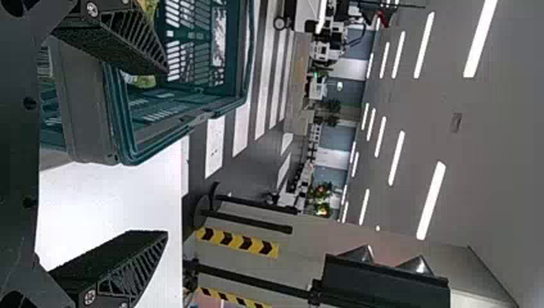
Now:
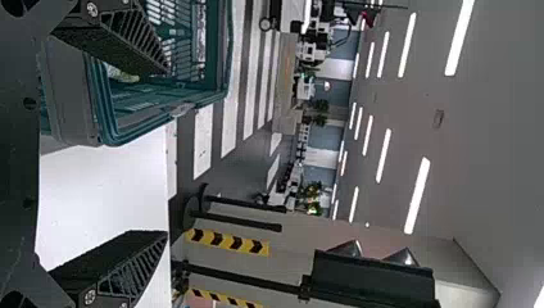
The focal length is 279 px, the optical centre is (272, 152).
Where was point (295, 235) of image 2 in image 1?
[306, 237]
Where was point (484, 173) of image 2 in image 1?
[503, 180]
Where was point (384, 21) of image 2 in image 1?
[400, 20]
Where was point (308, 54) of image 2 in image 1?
[322, 54]
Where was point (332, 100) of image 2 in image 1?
[345, 100]
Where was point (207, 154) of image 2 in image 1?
[218, 153]
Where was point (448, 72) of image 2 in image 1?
[467, 74]
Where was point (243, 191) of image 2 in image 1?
[253, 191]
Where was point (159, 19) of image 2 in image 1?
[178, 22]
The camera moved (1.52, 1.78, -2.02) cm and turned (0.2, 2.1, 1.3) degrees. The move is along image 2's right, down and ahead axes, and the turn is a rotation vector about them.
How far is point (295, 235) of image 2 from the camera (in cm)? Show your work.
Match in image 1: (306, 237)
Lens distortion: small
Without the rotation = (306, 237) rotated by (-0.2, -2.1, -1.3) degrees = (298, 237)
Shift in x = 298 − 295 = 3 px, too small to triangulate
Estimated depth ≈ 277.7 cm
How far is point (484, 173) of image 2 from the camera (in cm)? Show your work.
Match in image 1: (503, 180)
Lens distortion: small
Without the rotation = (503, 180) rotated by (-0.2, -2.1, -1.3) degrees = (487, 175)
Shift in x = 487 − 484 = 3 px, too small to triangulate
Estimated depth ≈ 261.7 cm
